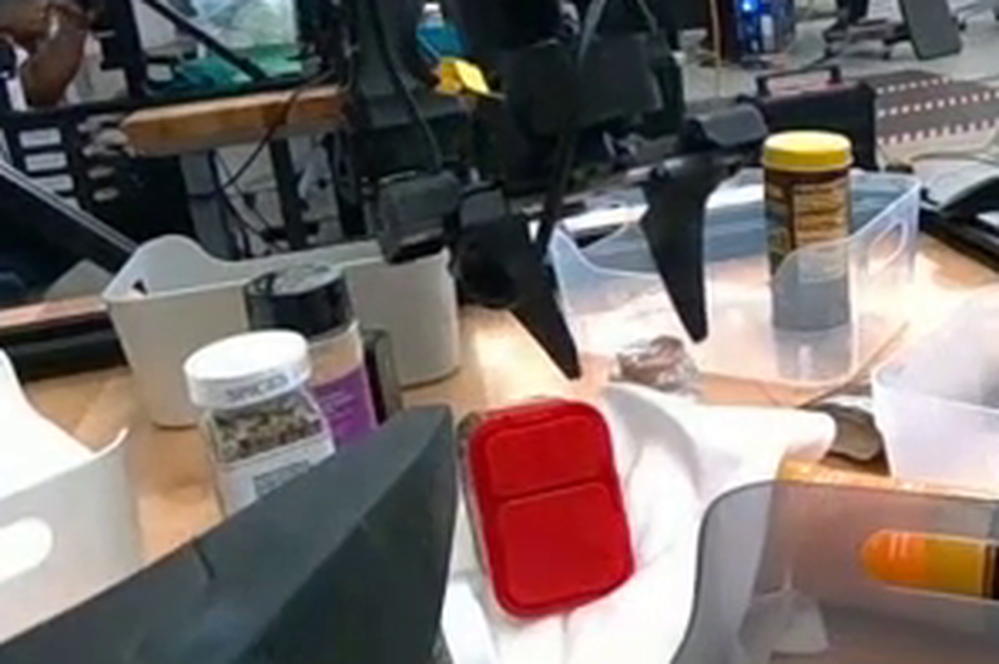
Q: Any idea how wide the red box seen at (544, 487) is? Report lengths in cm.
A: Maybe 4.9 centimetres.
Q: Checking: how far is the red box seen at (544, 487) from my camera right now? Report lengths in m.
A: It's roughly 0.359 metres from the lens.
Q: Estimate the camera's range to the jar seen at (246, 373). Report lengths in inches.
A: That's 15.6 inches.
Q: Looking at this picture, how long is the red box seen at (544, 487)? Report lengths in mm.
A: It's 70 millimetres long.
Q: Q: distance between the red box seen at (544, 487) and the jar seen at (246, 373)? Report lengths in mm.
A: That's roughly 122 millimetres.
